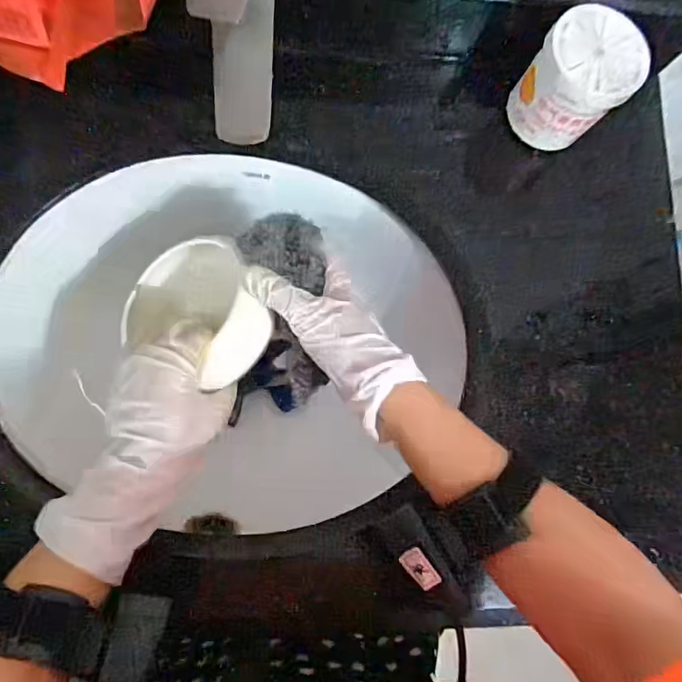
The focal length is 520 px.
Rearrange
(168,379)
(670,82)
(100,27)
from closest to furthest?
(100,27) < (168,379) < (670,82)

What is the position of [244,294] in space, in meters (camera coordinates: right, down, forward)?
(-0.070, -0.032, 0.372)

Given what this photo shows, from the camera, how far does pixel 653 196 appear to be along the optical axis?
516mm

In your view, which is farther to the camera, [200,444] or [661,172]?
[661,172]

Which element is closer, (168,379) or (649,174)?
(168,379)

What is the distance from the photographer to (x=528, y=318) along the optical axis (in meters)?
0.481

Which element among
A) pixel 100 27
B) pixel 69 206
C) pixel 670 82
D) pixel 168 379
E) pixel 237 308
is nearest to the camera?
pixel 100 27

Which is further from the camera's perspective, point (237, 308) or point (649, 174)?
point (649, 174)

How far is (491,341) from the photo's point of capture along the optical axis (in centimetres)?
47.2

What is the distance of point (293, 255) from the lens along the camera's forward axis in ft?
1.250

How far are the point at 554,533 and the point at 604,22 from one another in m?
0.384

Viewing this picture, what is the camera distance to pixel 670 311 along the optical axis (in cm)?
49.3

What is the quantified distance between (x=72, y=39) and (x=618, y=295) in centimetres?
45.5

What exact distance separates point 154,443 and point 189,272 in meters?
0.187

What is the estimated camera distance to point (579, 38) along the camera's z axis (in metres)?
0.428

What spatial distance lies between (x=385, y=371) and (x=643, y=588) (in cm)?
17.8

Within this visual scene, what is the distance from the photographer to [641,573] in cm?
28.6

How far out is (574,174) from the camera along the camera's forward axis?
497mm

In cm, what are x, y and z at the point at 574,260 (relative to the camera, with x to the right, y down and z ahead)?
(20.5, -6.9, 49.2)

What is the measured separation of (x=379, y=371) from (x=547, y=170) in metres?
0.280

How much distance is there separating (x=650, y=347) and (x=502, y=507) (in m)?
0.267

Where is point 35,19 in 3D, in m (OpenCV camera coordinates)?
(-0.125, -0.130, 0.212)

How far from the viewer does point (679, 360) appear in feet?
1.596
